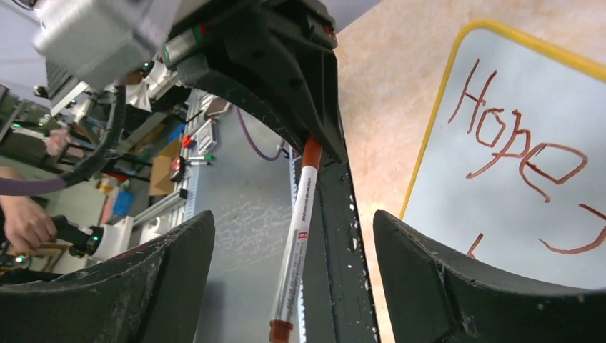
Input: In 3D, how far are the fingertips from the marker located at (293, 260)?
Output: 0.021 m
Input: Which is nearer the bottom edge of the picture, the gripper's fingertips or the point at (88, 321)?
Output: the point at (88, 321)
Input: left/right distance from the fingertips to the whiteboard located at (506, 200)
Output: 0.159 m to the right
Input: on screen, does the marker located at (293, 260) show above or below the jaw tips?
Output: below
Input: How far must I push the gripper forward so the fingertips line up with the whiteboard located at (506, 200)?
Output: 0.054 m
